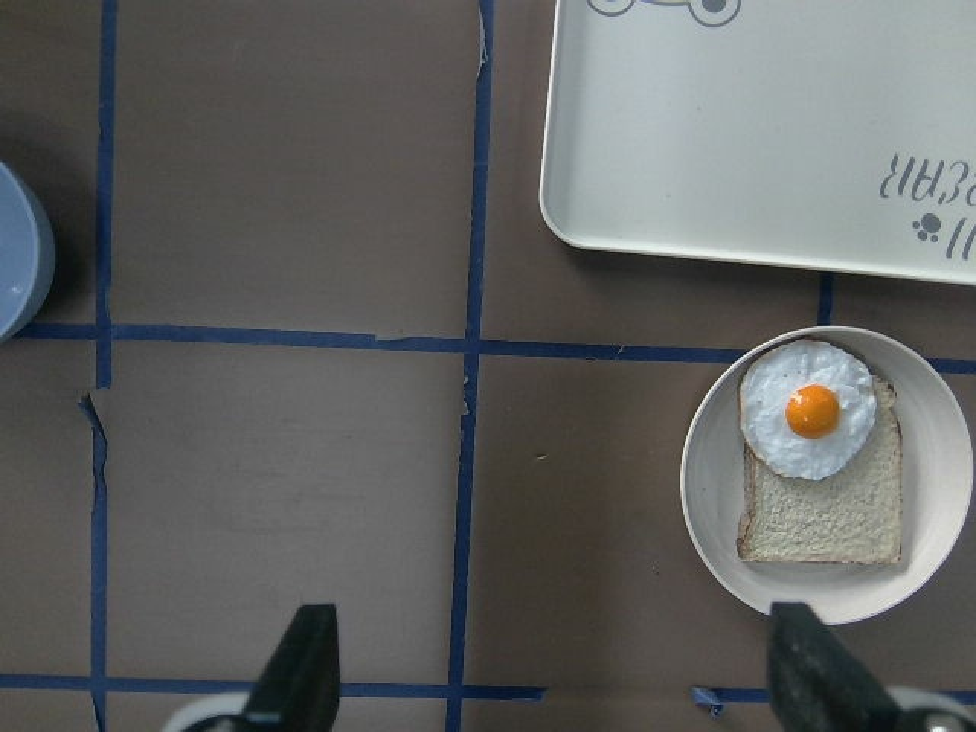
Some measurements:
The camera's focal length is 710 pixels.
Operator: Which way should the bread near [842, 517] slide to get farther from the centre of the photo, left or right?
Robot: Right.
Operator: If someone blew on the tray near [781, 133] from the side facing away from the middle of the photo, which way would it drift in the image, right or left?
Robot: Left.
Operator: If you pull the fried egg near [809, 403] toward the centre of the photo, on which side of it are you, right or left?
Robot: Left.
